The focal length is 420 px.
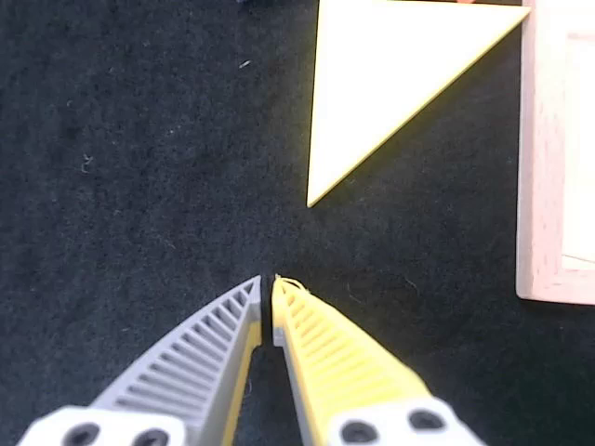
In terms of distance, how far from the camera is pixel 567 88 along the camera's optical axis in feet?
0.443

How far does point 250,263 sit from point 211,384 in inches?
2.07

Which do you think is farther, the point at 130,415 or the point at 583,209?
the point at 583,209

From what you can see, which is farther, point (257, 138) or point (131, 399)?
point (257, 138)

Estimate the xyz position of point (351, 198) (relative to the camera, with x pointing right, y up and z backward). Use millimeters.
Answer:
(21, 6, -135)

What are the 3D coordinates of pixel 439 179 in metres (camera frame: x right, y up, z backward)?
(0.048, 0.012, -0.135)

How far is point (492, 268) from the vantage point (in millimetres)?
132

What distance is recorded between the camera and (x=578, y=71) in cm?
13.5

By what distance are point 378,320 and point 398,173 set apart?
0.047 meters

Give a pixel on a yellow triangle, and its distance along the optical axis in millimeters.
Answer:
(390, 74), 137 millimeters

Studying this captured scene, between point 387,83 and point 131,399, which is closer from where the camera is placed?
point 131,399

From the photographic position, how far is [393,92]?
0.136 metres

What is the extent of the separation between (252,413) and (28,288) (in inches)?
3.18

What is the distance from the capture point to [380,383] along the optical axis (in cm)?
8.5

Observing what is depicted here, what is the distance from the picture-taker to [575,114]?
13.5 cm

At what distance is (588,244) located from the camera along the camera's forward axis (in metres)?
0.133

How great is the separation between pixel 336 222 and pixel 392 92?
1.80 inches

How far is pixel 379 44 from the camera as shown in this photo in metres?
0.138
